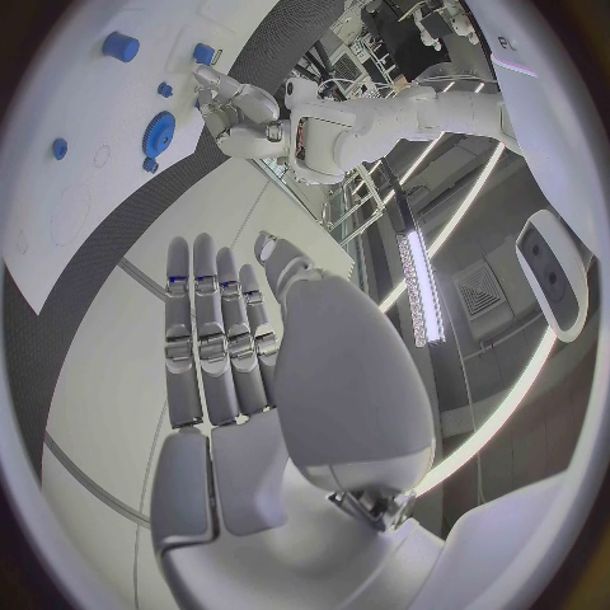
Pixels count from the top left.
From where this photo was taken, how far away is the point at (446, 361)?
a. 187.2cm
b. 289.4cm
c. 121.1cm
a. 187.2cm
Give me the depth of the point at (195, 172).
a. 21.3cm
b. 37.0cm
b. 37.0cm
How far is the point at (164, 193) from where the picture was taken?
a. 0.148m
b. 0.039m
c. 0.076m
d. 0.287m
d. 0.287m
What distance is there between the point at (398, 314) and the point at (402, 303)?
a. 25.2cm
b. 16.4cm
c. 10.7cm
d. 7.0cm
b. 16.4cm
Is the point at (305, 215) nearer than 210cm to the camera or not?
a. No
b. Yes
b. Yes
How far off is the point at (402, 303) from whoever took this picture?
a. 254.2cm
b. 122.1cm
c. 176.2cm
a. 254.2cm
